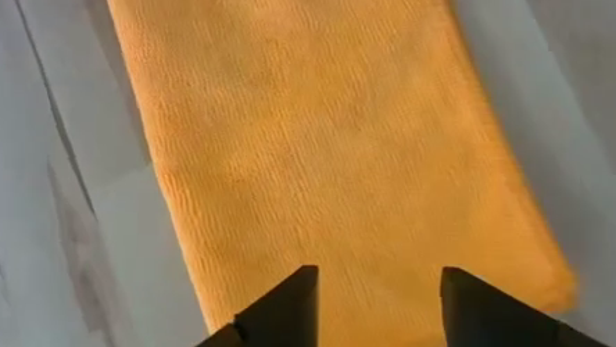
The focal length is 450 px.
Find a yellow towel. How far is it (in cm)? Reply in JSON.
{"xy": [337, 167], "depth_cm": 19.3}
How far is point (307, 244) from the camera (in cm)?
19.2
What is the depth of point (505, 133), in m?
0.193
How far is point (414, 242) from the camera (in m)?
0.189
